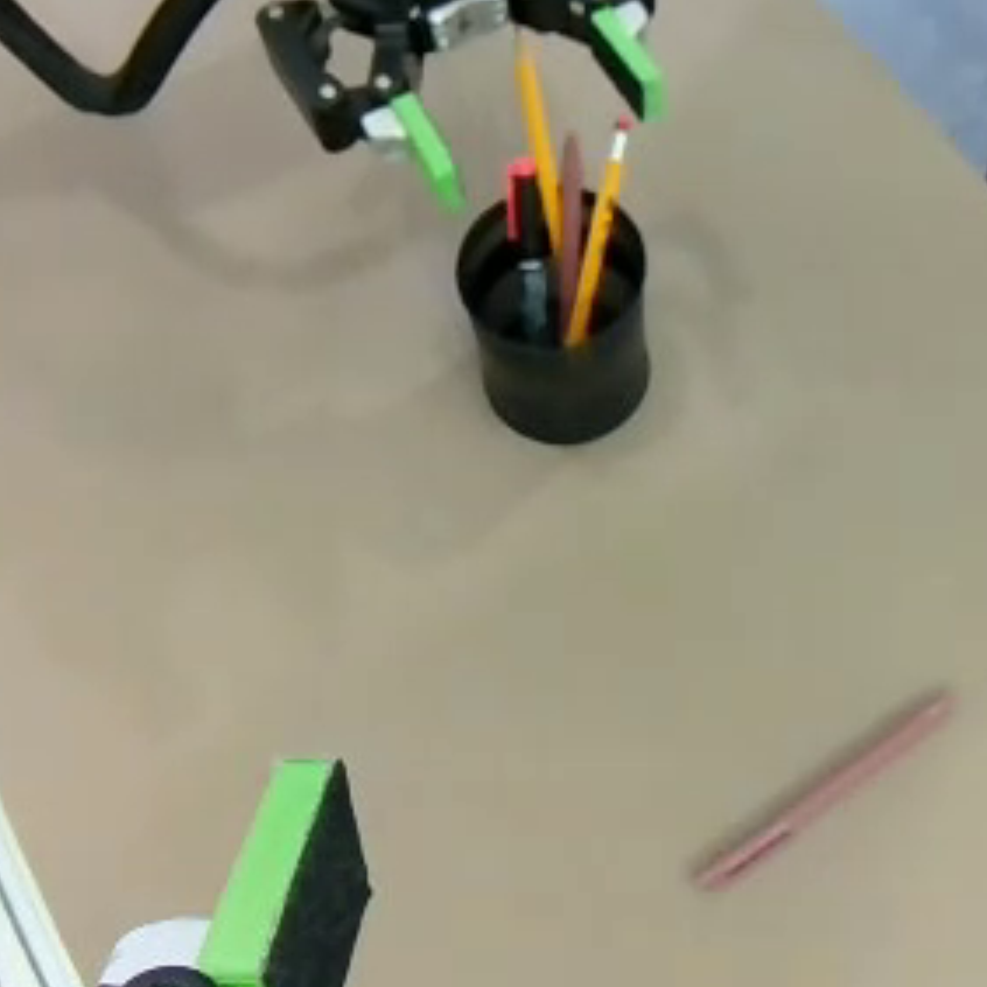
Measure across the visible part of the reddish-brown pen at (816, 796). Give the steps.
Real size ≈ 13.9 cm
Edge pixels: (701, 883), (953, 694)
Size in the image = √((953 - 701)² + (883 - 694)²) = 315 px
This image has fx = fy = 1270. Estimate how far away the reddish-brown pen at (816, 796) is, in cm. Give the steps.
Depth = focal length · real size / size in the image = 1270 · 13.9 / 315 = 56.0 cm
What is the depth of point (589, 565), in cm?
58.3
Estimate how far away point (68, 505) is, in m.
0.59
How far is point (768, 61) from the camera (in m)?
0.71
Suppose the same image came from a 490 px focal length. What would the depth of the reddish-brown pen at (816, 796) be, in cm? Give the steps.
Depth = focal length · real size / size in the image = 490 · 13.9 / 315 = 21.6 cm
